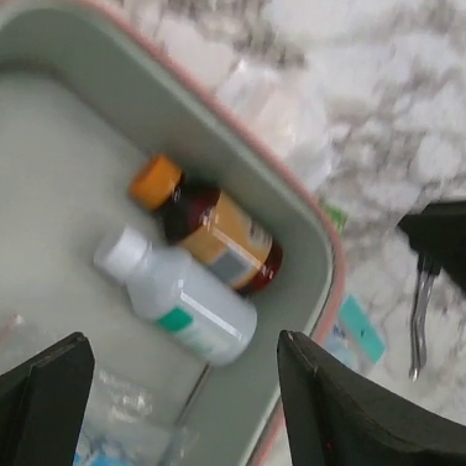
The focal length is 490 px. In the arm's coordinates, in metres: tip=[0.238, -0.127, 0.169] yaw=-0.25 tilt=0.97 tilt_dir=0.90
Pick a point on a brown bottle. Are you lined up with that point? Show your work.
Brown bottle: pixel (204, 221)
Spot straight below the gripper: (61, 308)
Gap right in the picture ≈ 0.070 m
Gap up in the picture ≈ 0.049 m
Picture right, in the arm's axes = (cos(yaw), sin(yaw)) = (cos(-0.25), sin(-0.25)) = (0.969, -0.247)
Picture up, in the arm's axes = (-sin(yaw), cos(yaw)) = (0.247, 0.969)
Move = gap right × picture right + gap up × picture up = 0.070 × (0.969, -0.247) + 0.049 × (0.247, 0.969) = (0.080, 0.030) m
New position = tip + move = (0.238, -0.127) + (0.080, 0.030) = (0.318, -0.097) m
Distance to move = √(0.080² + 0.030²) = 0.085 m
Lined up (within 0.02 m)? 0.085 ≥ 0.02, so no
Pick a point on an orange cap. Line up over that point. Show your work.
Orange cap: pixel (157, 181)
Spot straight below the gripper: (61, 308)
Gap right in the picture ≈ 0.045 m
Gap up in the picture ≈ 0.071 m
Picture right, in the arm's axes = (cos(yaw), sin(yaw)) = (cos(-0.25), sin(-0.25)) = (0.969, -0.247)
Picture up, in the arm's axes = (-sin(yaw), cos(yaw)) = (0.247, 0.969)
Move = gap right × picture right + gap up × picture up = 0.045 × (0.969, -0.247) + 0.071 × (0.247, 0.969) = (0.061, 0.058) m
New position = tip + move = (0.238, -0.127) + (0.061, 0.058) = (0.299, -0.069) m
Distance to move = √(0.061² + 0.058²) = 0.084 m
Lined up to begin with (within 0.02 m)? 0.084 ≥ 0.02, so no
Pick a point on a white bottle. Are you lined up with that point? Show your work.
White bottle: pixel (173, 293)
Spot straight below the gripper: (61, 308)
Gap right in the picture ≈ 0.050 m
Gap up in the picture ≈ 0.009 m
Picture right, in the arm's axes = (cos(yaw), sin(yaw)) = (cos(-0.25), sin(-0.25)) = (0.969, -0.247)
Picture up, in the arm's axes = (-sin(yaw), cos(yaw)) = (0.247, 0.969)
Move = gap right × picture right + gap up × picture up = 0.050 × (0.969, -0.247) + 0.009 × (0.247, 0.969) = (0.051, -0.004) m
New position = tip + move = (0.238, -0.127) + (0.051, -0.004) = (0.289, -0.131) m
Distance to move = √(0.051² + (-0.004)²) = 0.051 m
Lined up (within 0.02 m)? 0.051 ≥ 0.02, so no
